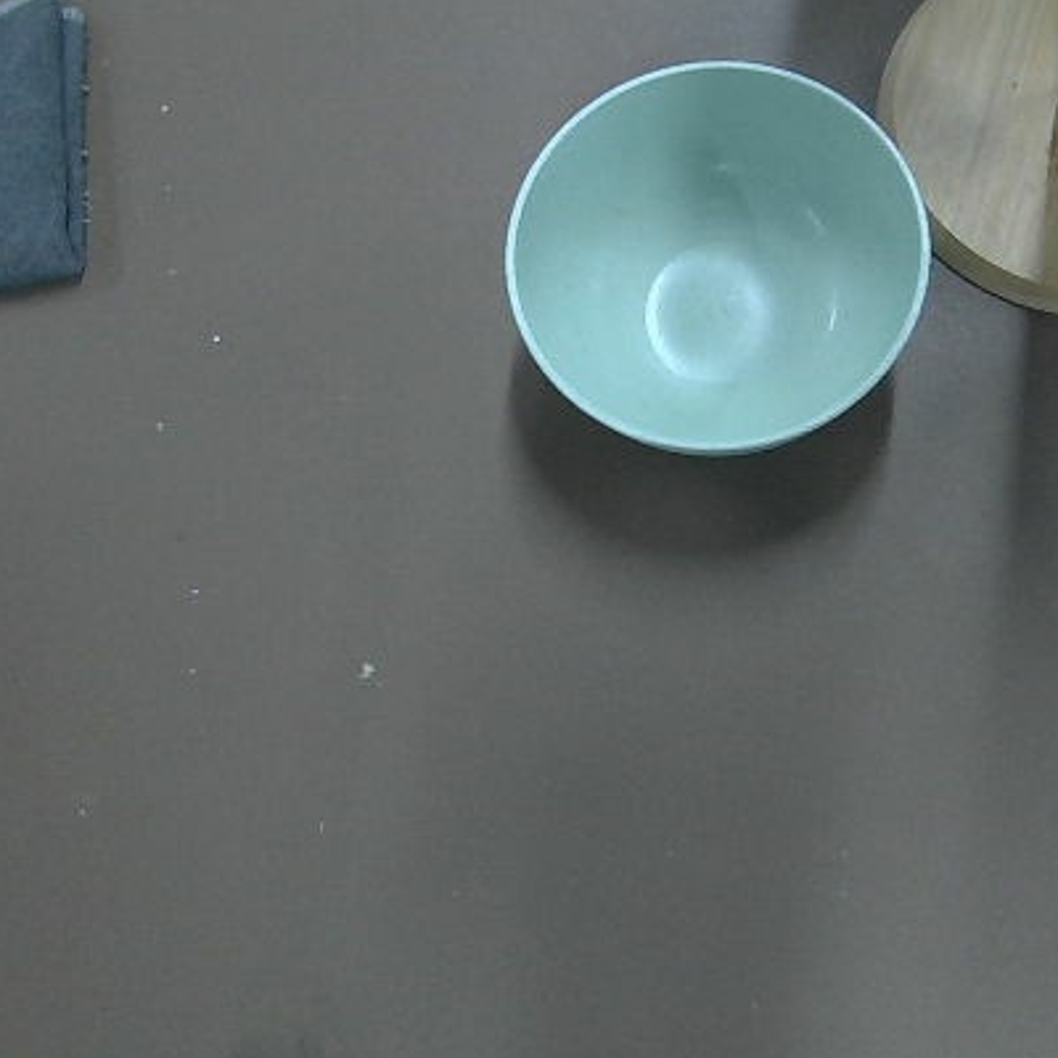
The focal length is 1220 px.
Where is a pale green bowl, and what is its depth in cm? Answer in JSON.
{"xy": [720, 239], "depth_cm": 43.2}
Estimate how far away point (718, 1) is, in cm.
47.2
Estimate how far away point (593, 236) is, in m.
0.417
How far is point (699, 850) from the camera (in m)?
0.391
